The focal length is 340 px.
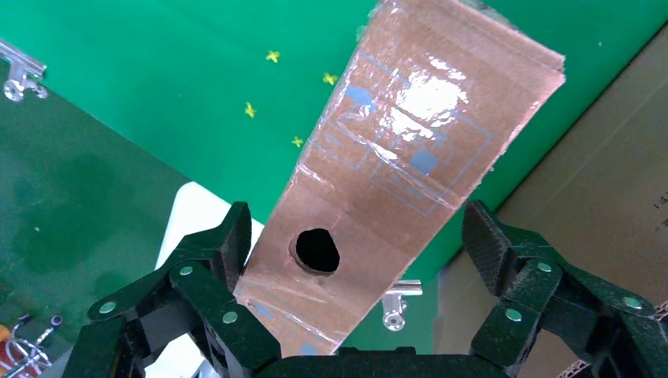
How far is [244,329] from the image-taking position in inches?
3.13

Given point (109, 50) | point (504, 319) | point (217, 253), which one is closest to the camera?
point (504, 319)

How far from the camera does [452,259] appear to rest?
0.368 meters

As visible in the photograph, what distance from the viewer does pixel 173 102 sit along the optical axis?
1.268 feet

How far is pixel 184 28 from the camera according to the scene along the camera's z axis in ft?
1.126

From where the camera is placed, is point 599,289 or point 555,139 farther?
point 555,139

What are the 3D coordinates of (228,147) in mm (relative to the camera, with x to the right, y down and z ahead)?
(-123, -51, 390)

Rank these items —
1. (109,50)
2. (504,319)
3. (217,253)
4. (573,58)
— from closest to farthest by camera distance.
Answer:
(504,319) < (217,253) < (573,58) < (109,50)

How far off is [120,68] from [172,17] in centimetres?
9.9

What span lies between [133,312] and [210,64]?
320mm

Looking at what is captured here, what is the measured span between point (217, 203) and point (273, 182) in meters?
0.094

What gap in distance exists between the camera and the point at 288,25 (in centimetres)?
31.1

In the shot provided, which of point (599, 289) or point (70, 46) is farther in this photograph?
point (70, 46)

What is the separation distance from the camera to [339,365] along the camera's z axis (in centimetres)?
6.9

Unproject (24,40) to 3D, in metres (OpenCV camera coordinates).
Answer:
(-0.377, -0.184, 0.412)

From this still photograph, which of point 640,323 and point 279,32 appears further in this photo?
point 279,32

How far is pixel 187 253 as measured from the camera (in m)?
0.111

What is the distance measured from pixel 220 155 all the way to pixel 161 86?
0.098 metres

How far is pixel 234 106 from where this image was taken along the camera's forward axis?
1.196 ft

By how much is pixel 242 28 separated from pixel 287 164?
0.139 metres

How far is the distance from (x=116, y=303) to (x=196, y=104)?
1.079ft

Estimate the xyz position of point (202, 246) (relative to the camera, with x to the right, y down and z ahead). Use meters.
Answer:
(-0.045, 0.018, 0.115)

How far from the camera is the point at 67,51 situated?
0.400 meters
